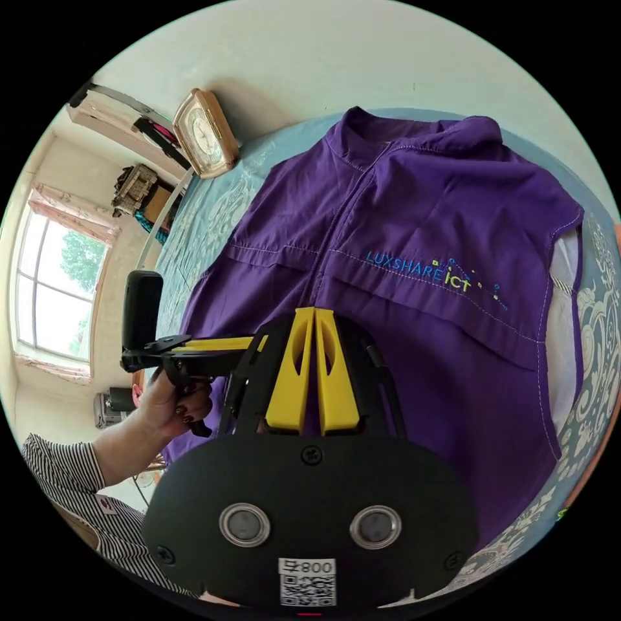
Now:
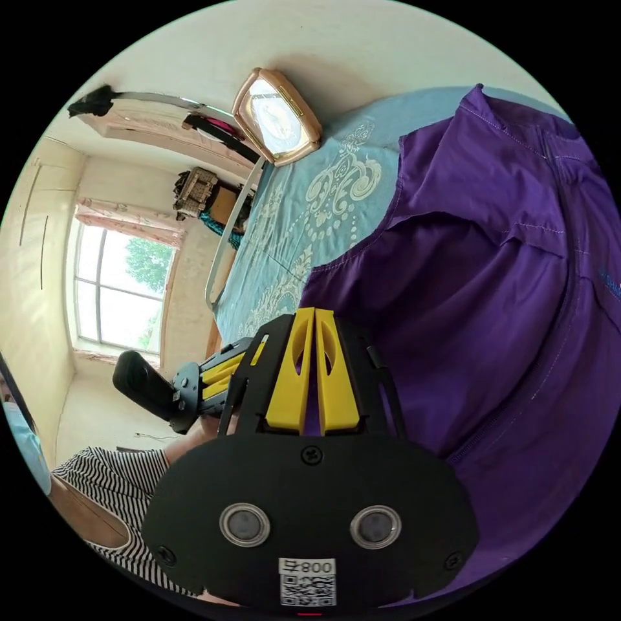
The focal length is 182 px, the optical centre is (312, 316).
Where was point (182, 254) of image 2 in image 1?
[113, 252]
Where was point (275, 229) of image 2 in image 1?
[185, 241]
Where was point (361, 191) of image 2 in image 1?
[237, 218]
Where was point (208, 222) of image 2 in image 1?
[141, 221]
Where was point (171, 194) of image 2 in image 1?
[112, 189]
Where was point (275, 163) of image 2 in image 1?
[201, 175]
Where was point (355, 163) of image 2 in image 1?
[244, 190]
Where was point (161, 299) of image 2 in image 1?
[91, 300]
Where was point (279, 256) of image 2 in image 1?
[182, 267]
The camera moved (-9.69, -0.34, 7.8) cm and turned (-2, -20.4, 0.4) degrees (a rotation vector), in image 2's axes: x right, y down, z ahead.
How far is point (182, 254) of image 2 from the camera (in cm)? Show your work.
In image 1: (113, 252)
Lens distortion: too large to triangulate
Estimated depth ≈ 176.4 cm
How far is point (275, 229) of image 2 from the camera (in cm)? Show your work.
In image 1: (185, 241)
Lens distortion: too large to triangulate
Estimated depth ≈ 40.5 cm
